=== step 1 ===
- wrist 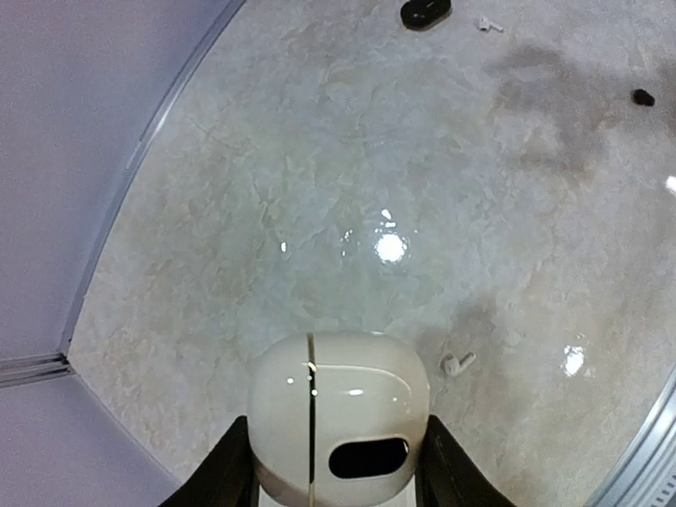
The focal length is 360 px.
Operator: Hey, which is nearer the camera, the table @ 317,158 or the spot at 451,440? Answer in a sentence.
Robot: Between the table @ 317,158 and the spot at 451,440, the one closer to the camera is the spot at 451,440.
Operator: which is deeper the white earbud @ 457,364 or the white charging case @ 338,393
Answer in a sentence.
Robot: Checking the white earbud @ 457,364 against the white charging case @ 338,393, the farther from the camera turns out to be the white earbud.
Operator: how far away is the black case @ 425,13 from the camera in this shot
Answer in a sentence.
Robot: The black case @ 425,13 sits 34.0 centimeters from the camera.
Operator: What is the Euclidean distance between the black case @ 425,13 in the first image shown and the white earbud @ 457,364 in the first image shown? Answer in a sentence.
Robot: The distance of the black case @ 425,13 in the first image shown from the white earbud @ 457,364 in the first image shown is about 37.8 centimeters.
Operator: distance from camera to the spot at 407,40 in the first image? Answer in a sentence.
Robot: The z-distance from the camera to the spot at 407,40 in the first image is 36.2 centimeters.
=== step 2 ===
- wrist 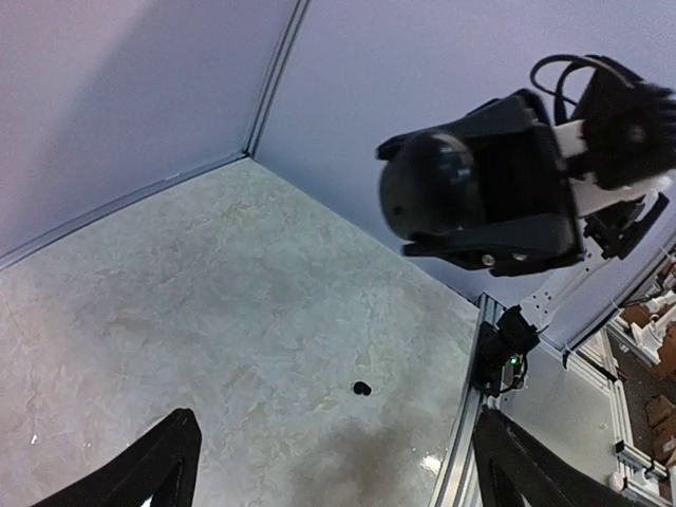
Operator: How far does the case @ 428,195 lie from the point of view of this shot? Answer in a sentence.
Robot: The z-distance from the camera to the case @ 428,195 is 13.2 centimeters.
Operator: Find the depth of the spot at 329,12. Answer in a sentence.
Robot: Looking through the camera, the spot at 329,12 is about 72.0 centimeters away.
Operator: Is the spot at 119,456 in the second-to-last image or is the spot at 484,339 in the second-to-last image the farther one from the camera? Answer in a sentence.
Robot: Of the spot at 119,456 in the second-to-last image and the spot at 484,339 in the second-to-last image, the camera is farther from the spot at 119,456 in the second-to-last image.
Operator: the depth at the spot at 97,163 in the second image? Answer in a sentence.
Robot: The distance between the lens and the spot at 97,163 in the second image is 52.2 centimeters.
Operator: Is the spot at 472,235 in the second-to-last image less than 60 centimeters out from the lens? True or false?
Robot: true
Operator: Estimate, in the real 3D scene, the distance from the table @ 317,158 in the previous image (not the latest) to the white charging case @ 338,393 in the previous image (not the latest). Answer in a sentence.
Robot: The white charging case @ 338,393 in the previous image (not the latest) lies at a distance from the table @ 317,158 in the previous image (not the latest) of about 33.1 centimeters.
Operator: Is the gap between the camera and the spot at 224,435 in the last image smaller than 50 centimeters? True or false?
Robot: true
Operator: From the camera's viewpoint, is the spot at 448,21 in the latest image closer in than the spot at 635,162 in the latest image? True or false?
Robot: false
